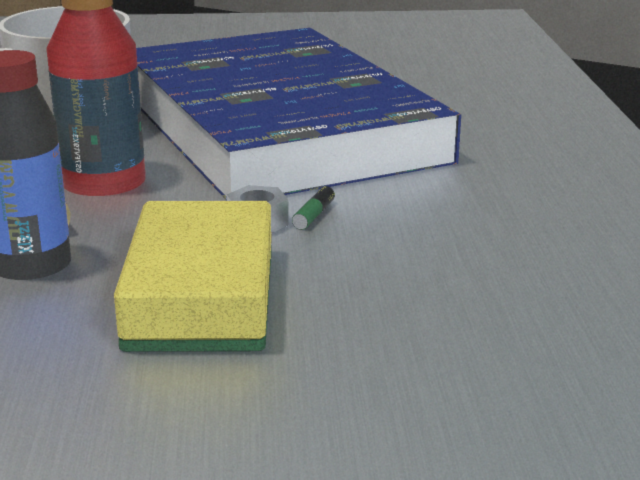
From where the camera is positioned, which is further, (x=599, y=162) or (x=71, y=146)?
(x=599, y=162)

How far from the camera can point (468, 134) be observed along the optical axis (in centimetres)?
77.0

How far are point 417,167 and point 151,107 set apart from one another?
0.212m

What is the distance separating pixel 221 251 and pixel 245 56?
325 mm

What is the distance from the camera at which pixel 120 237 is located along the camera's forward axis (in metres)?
0.616

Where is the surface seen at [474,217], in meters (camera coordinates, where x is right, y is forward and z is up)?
(0.093, 0.642, 0.014)

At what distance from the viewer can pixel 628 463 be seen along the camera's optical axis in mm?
430

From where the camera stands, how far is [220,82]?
762 mm

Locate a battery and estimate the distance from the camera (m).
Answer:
(313, 208), 0.631 m

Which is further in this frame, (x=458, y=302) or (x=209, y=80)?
(x=209, y=80)

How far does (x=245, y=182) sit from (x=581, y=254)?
0.675 ft

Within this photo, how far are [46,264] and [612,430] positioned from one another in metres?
0.302

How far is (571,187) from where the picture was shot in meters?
0.683

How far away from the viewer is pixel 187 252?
529mm

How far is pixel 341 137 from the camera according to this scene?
0.674 meters

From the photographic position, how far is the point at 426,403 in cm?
46.8

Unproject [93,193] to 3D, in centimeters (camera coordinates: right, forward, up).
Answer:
(-14.1, 66.8, 2.9)

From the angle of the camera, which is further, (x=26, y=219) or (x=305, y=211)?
(x=305, y=211)

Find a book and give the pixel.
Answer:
[290, 112]
